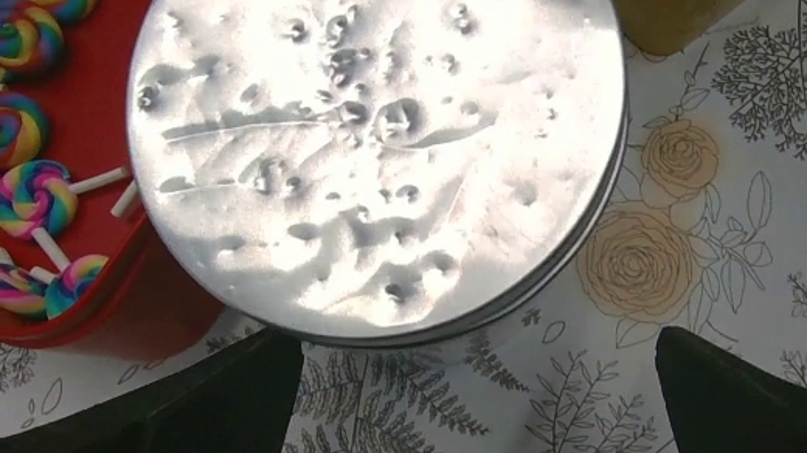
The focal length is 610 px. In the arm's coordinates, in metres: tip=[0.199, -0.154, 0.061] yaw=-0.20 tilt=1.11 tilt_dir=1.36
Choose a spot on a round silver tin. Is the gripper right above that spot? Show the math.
Round silver tin: pixel (377, 121)
Where the gripper would land: (478, 339)
Error right in the picture ~ -0.017 m
Error up in the picture ~ 0.027 m
Picture right, in the arm's axes = (cos(yaw), sin(yaw)) = (cos(-0.20), sin(-0.20)) = (0.980, -0.199)
Picture up, in the arm's axes = (-sin(yaw), cos(yaw)) = (0.199, 0.980)
Move = error right * picture right + error up * picture up = -0.017 * (0.980, -0.199) + 0.027 * (0.199, 0.980) = (-0.011, 0.030) m
New position = tip + move = (0.199, -0.154) + (-0.011, 0.030) = (0.188, -0.124) m
Length of the move = sqrt((-0.011)**2 + 0.030**2) = 0.032 m
Lined up (within 0.02 m)? 0.032 >= 0.02, so no
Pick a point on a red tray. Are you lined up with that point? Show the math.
Red tray: pixel (143, 311)
Where the gripper would land: (478, 339)
Error right in the picture ~ -0.086 m
Error up in the picture ~ 0.007 m
Picture right, in the arm's axes = (cos(yaw), sin(yaw)) = (cos(-0.20), sin(-0.20)) = (0.980, -0.199)
Picture up, in the arm's axes = (-sin(yaw), cos(yaw)) = (0.199, 0.980)
Move = error right * picture right + error up * picture up = -0.086 * (0.980, -0.199) + 0.007 * (0.199, 0.980) = (-0.083, 0.024) m
New position = tip + move = (0.199, -0.154) + (-0.083, 0.024) = (0.116, -0.130) m
Length of the move = sqrt((-0.083)**2 + 0.024**2) = 0.086 m
Lined up (within 0.02 m)? 0.086 >= 0.02, so no
